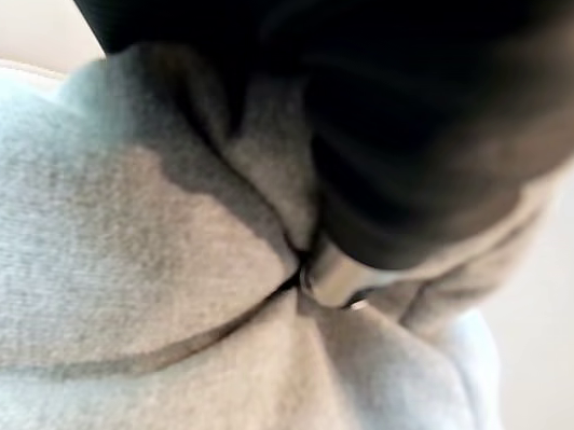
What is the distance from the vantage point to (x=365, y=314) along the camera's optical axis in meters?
0.095

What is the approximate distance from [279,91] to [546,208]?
0.202 feet

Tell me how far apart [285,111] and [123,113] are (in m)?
0.036

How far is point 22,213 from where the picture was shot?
68mm

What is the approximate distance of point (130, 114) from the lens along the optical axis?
0.076 meters

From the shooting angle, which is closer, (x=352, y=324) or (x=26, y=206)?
(x=26, y=206)

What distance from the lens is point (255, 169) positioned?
2.85 inches

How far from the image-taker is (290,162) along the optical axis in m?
0.073

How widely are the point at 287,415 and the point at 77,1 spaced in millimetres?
102

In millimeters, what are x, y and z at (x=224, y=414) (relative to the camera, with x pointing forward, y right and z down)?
(74, -14, 46)

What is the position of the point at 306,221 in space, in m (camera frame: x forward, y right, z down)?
(0.075, 0.004, 0.002)

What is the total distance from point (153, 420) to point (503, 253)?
0.088 meters

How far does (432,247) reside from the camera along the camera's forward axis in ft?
0.242

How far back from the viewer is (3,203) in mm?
68

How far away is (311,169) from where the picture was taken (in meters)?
0.074

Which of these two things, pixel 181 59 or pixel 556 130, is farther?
pixel 181 59

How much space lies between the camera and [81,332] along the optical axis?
0.066 meters

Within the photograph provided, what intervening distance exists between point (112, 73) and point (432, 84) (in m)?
0.068

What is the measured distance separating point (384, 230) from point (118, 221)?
0.056 metres

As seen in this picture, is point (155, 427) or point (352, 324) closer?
point (155, 427)

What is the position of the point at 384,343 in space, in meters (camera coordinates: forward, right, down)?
(0.093, 0.027, 0.036)
